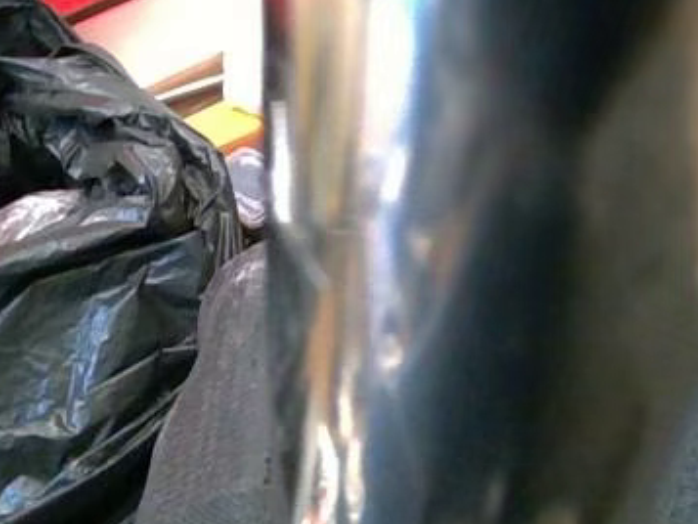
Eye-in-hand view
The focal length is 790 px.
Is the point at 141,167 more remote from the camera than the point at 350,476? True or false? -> true
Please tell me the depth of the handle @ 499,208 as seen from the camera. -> approximately 7.4 cm
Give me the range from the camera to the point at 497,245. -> approximately 7.6 cm
